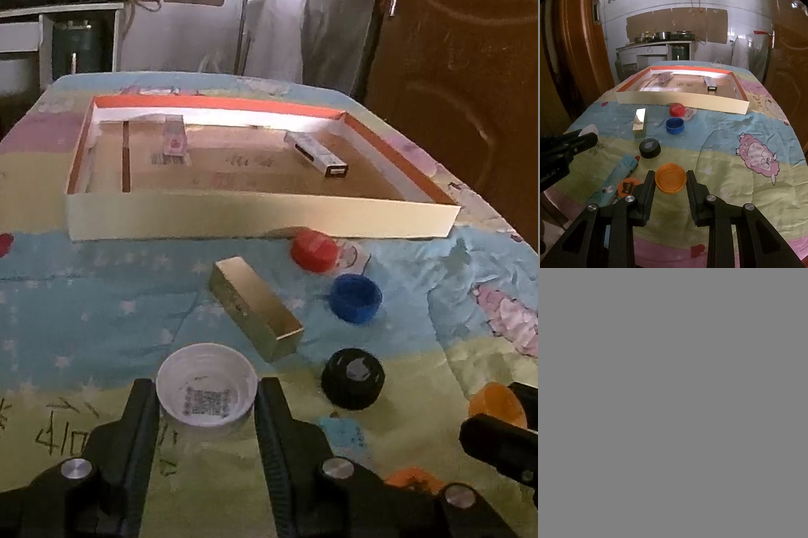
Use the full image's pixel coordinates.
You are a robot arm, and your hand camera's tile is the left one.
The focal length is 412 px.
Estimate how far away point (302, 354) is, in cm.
20.2
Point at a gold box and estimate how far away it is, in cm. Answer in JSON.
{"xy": [257, 306], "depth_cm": 20.2}
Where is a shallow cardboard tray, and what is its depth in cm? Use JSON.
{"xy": [260, 219], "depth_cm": 26.7}
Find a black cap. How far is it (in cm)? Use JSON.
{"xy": [352, 379], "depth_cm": 17.7}
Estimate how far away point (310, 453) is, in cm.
8.7
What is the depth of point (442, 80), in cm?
77.8
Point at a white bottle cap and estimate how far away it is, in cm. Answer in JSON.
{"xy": [207, 393], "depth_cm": 12.4}
